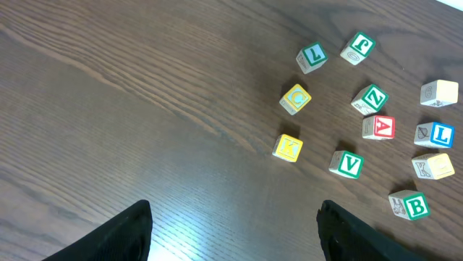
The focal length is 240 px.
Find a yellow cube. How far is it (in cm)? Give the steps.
Location: (432, 166)
Edges: (429, 154), (437, 179)
Span in the image = √((437 − 429)² + (179 − 154)²) = 26 px
Real span ≈ 3.5 cm
Depth = focal length × real span / span in the image = 240 × 3.5 / 26 = 32.3 cm
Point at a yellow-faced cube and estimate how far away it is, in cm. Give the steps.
Location: (288, 146)
Edges: (275, 143), (300, 152)
Span in the image = √((300 − 275)² + (152 − 143)²) = 27 px
Real span ≈ 3.5 cm
Depth = focal length × real span / span in the image = 240 × 3.5 / 27 = 31.1 cm
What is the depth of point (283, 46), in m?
0.37
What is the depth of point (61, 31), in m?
0.37
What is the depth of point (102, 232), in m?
0.07
